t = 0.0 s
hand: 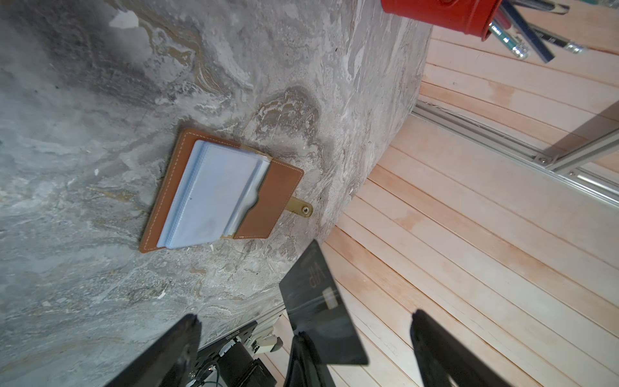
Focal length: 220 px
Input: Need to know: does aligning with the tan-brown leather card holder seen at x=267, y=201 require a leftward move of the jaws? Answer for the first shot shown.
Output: yes
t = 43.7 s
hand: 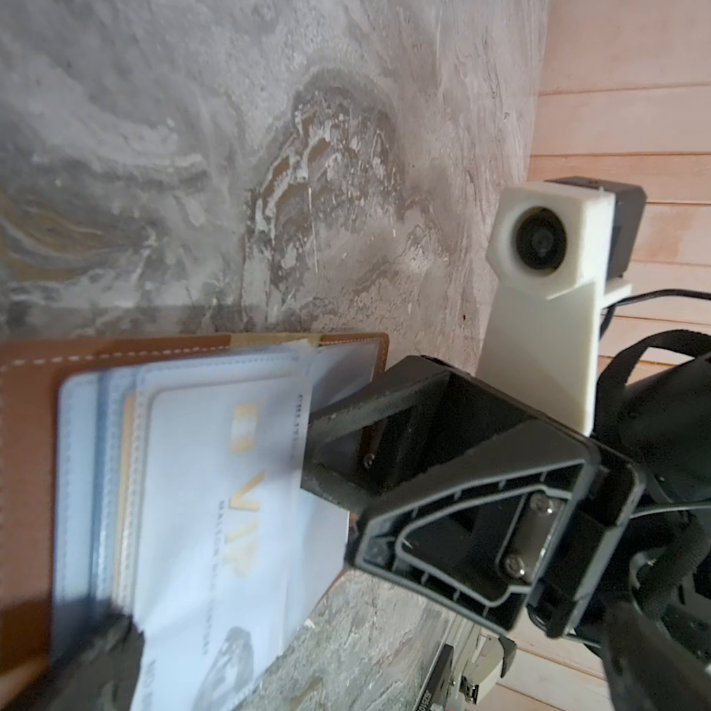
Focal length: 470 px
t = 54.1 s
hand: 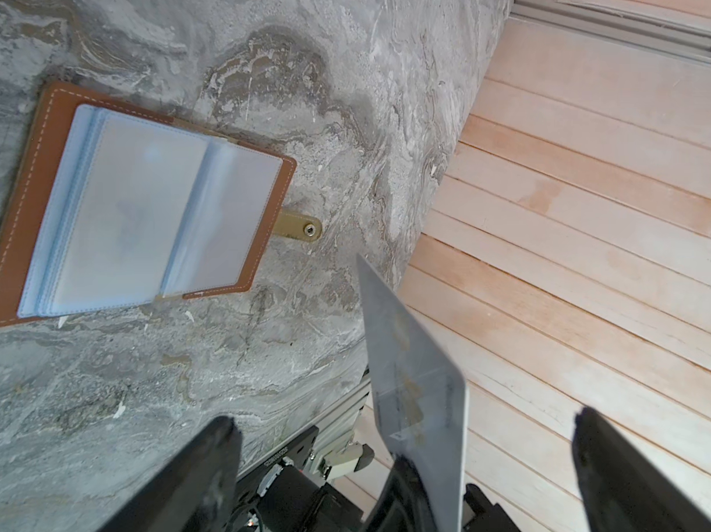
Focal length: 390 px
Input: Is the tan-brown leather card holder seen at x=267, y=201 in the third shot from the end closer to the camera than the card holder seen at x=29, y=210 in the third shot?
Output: no
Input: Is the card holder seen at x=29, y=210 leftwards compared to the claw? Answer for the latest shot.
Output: yes
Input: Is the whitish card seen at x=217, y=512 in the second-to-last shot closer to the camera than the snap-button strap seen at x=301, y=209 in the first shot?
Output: yes
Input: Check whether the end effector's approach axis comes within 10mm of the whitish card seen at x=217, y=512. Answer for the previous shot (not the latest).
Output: no
